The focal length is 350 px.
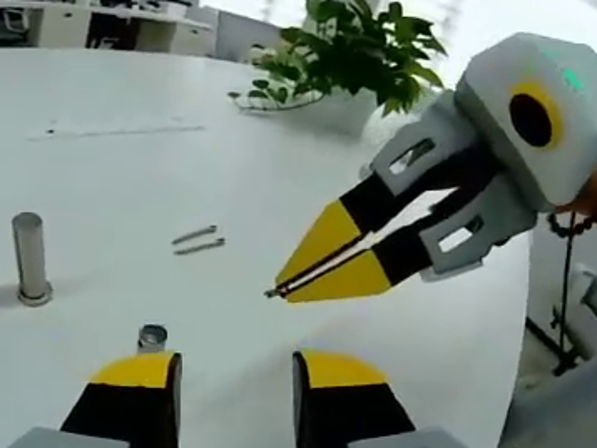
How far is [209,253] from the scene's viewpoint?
30.8cm

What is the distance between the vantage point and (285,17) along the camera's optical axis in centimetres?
304.7

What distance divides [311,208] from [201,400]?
0.996 feet

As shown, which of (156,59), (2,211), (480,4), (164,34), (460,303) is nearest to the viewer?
(2,211)

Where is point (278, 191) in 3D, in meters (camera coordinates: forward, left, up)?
(0.459, 0.026, 0.042)

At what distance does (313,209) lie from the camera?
45.4 centimetres

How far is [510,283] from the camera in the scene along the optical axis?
518mm

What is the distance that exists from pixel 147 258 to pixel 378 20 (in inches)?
30.82

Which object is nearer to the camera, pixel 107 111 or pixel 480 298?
pixel 480 298

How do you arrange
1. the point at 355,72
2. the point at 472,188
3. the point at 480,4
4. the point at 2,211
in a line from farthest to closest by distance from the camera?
1. the point at 480,4
2. the point at 355,72
3. the point at 2,211
4. the point at 472,188

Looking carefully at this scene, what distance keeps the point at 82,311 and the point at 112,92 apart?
0.513 m

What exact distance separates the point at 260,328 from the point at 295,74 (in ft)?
2.150

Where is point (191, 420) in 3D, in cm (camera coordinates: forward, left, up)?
(17.6, 5.6, -11.6)

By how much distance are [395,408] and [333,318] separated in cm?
22.5

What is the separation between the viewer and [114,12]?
2.472 m

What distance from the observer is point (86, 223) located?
26.9 cm

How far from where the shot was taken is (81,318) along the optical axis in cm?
19.6

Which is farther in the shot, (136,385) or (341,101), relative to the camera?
(341,101)

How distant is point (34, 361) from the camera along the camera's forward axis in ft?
0.505

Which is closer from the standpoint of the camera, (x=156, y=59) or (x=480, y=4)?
(x=156, y=59)

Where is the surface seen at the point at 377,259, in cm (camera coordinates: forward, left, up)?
(15.5, -3.5, -1.6)

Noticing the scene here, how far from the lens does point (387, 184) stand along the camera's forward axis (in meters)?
0.160

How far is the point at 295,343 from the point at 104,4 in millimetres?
3681
